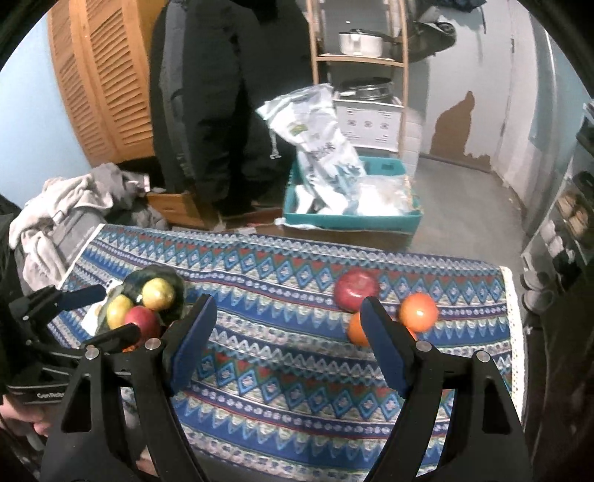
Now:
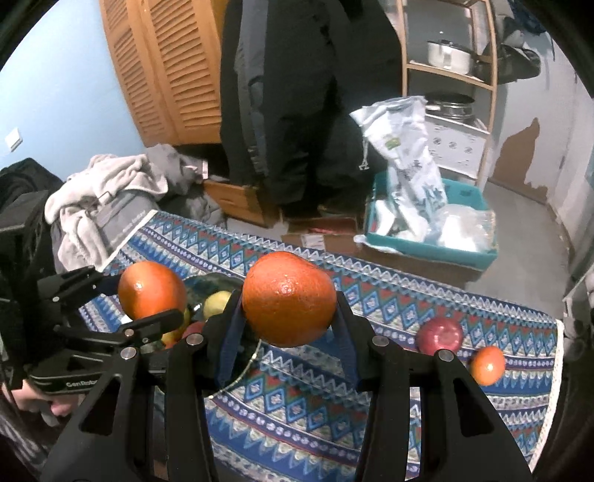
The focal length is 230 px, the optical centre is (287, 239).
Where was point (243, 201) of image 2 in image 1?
[183, 208]
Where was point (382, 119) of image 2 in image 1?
[286, 110]
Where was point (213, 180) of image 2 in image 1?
[155, 192]
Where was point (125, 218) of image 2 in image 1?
[77, 234]
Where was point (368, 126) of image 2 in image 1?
[272, 119]
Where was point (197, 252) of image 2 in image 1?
[138, 253]
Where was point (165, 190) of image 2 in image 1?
[111, 205]
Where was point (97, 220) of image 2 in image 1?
[54, 238]
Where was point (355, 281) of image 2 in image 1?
[268, 255]
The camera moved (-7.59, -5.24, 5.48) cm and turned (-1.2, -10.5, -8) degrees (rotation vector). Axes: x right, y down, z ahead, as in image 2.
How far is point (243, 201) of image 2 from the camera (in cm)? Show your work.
In image 1: (183, 208)
Lens distortion: too large to triangulate
Depth ≈ 95.5 cm
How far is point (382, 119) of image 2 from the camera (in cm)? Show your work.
In image 1: (286, 110)
Lens distortion: too large to triangulate
Depth ≈ 41.5 cm
